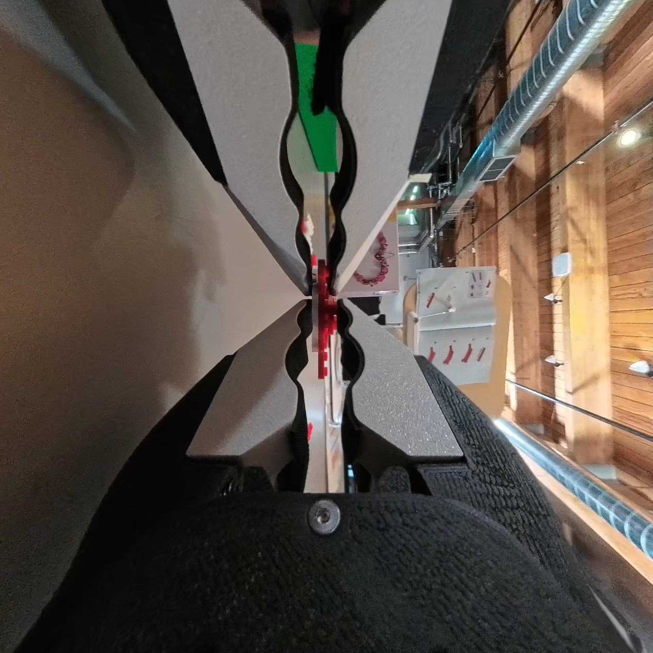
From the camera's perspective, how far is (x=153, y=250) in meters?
0.102

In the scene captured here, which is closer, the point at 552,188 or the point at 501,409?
the point at 501,409

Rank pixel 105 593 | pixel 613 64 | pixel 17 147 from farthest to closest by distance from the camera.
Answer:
pixel 613 64
pixel 17 147
pixel 105 593

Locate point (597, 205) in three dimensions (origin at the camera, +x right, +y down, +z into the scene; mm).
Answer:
(2948, -1316, 2981)

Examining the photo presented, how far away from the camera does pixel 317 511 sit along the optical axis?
0.052 metres

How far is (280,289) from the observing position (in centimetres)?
24.7

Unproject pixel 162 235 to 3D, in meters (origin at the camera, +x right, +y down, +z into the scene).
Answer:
(-0.064, -0.035, 0.107)

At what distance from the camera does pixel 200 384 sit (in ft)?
0.276

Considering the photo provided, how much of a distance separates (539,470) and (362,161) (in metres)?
4.474

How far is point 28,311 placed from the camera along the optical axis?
64 millimetres

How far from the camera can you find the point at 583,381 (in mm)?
3016

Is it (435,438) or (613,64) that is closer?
(435,438)

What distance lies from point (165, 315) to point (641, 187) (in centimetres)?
412.7

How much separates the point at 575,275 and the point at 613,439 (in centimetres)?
183.3

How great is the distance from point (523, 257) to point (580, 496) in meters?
3.249

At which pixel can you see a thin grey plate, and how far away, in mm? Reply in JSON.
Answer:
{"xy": [315, 325], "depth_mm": 135}

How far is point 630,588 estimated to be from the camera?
2023 mm

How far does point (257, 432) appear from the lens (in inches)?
2.73
